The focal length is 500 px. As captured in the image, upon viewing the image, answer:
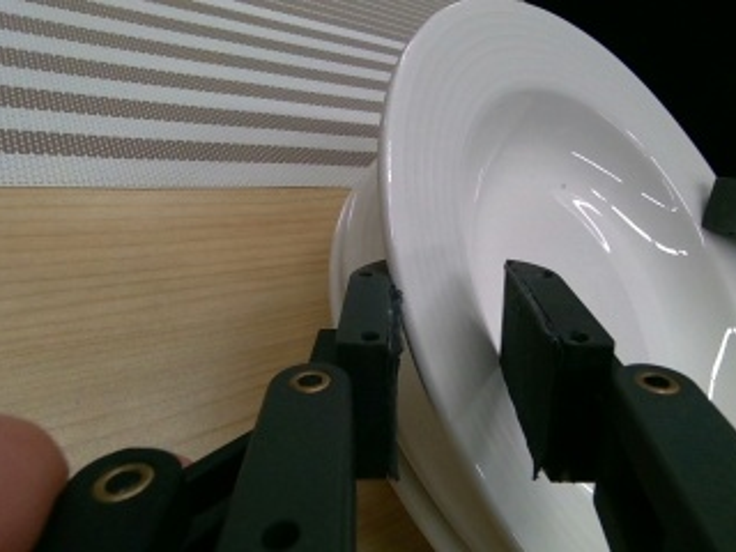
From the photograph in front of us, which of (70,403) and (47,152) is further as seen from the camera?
(47,152)

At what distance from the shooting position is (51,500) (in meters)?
0.056

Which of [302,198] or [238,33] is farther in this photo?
[238,33]

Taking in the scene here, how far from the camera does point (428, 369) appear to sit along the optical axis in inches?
3.34

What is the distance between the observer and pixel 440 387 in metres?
0.084

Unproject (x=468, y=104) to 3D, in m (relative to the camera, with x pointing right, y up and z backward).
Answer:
(0.027, 0.046, -0.132)

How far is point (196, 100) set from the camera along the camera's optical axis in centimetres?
22.2

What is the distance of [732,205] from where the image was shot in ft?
0.666

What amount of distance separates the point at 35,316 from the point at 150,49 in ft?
0.473

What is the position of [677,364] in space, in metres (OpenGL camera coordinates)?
(0.131, -0.038, -0.201)

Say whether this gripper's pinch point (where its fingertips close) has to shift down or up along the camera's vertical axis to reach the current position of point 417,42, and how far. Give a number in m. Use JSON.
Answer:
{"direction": "up", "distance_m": 0.063}

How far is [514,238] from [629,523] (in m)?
0.118

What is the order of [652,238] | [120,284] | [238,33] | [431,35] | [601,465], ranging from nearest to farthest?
[601,465] → [431,35] → [120,284] → [652,238] → [238,33]

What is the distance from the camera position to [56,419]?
12.7 centimetres

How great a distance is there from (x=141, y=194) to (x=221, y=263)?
0.122 feet

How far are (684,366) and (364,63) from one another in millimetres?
251

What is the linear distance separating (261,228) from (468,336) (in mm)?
119

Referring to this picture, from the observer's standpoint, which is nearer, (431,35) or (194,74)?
(431,35)

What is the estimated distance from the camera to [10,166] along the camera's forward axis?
0.537 ft

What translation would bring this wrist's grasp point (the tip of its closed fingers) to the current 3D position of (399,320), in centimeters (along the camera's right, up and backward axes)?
(-1.3, 0.0, 2.6)

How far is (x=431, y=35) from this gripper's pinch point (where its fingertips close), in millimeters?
70

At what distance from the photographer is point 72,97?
19.2cm

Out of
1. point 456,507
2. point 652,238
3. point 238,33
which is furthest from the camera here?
point 238,33

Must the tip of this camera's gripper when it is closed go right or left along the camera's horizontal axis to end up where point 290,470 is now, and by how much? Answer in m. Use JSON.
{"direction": "left", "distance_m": 0.027}

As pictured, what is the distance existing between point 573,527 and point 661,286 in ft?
0.501

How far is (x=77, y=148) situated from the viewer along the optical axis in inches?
7.02

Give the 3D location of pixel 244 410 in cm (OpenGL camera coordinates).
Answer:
(-3.5, -3.9, -14.8)
